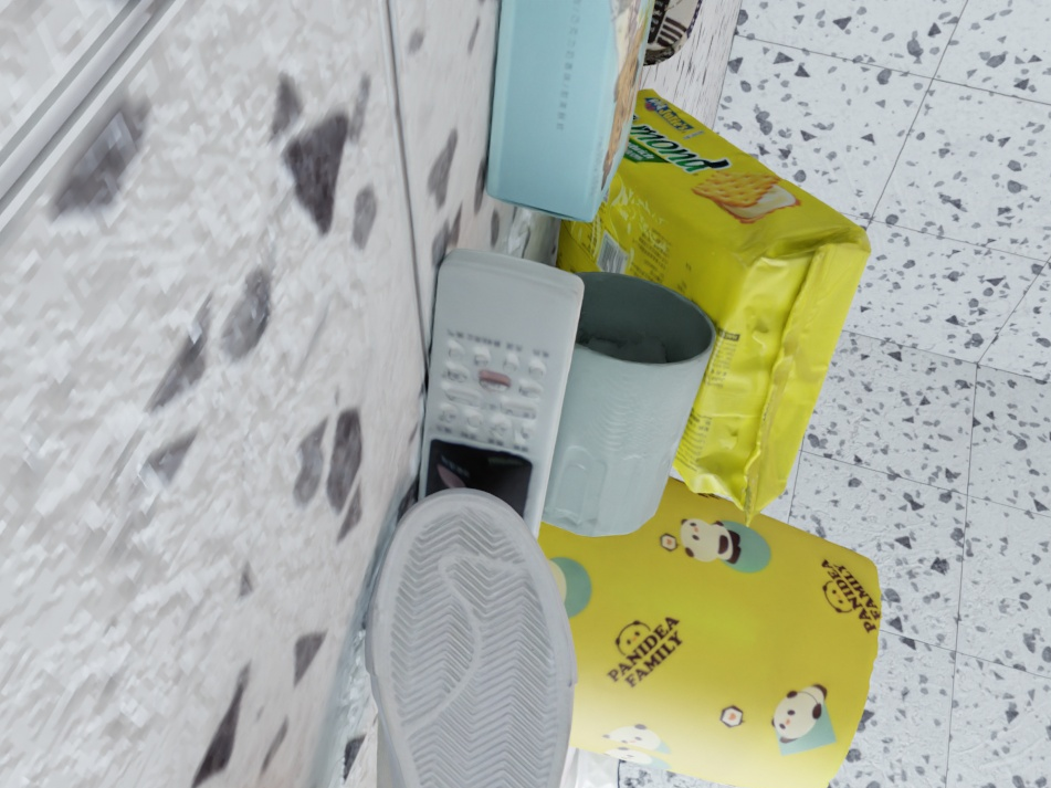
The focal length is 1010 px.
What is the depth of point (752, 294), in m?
0.532
